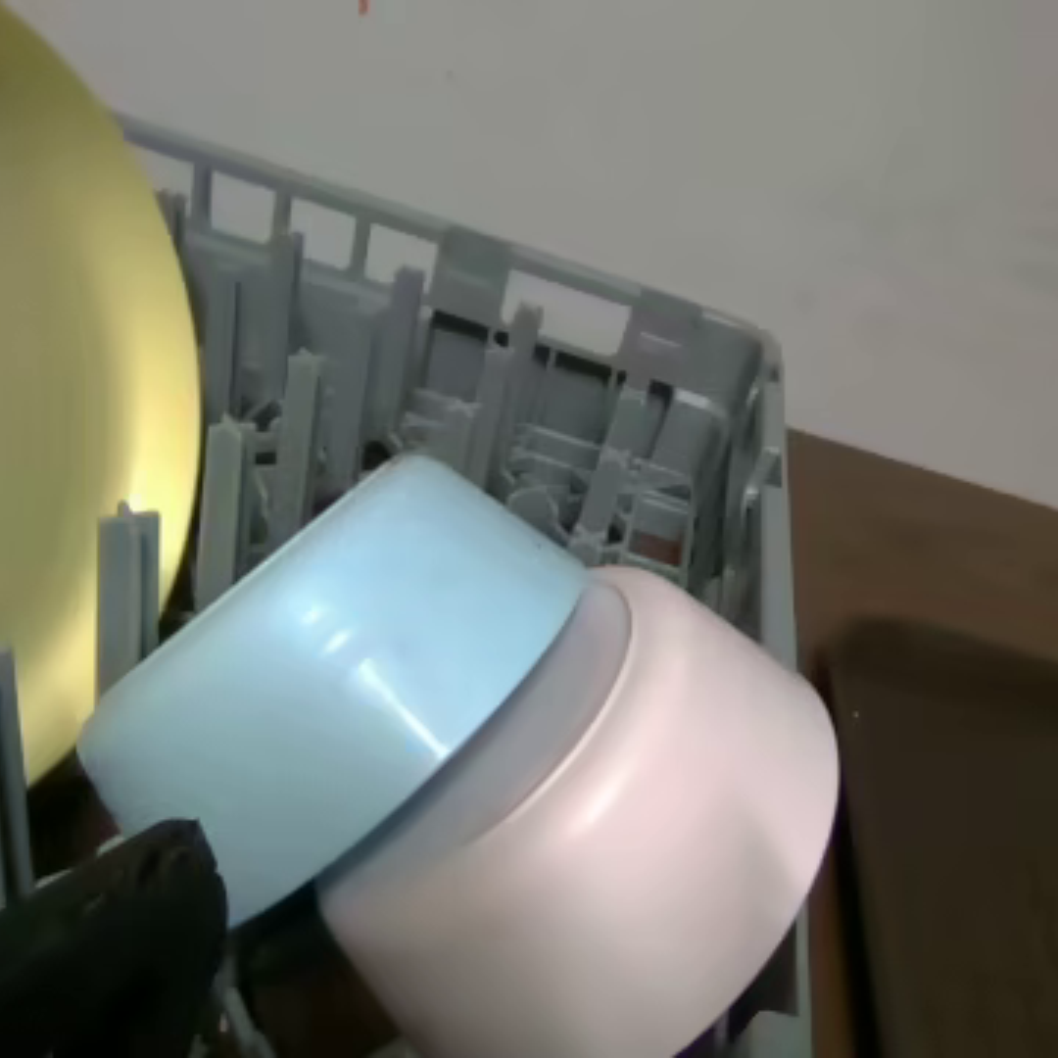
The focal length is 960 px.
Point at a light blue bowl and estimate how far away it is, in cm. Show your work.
Pixel: (304, 703)
Edge pixels: (250, 573), (421, 782)
Apparent span = sqrt((421 - 250)**2 + (782 - 573)**2) = 270 px
True span ~ 5.2 cm
Distance = focal length * true span / apparent span = 960 * 5.2 / 270 = 18.5 cm
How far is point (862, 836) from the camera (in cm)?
33.6
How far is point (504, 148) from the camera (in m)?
0.551
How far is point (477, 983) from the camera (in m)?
0.171
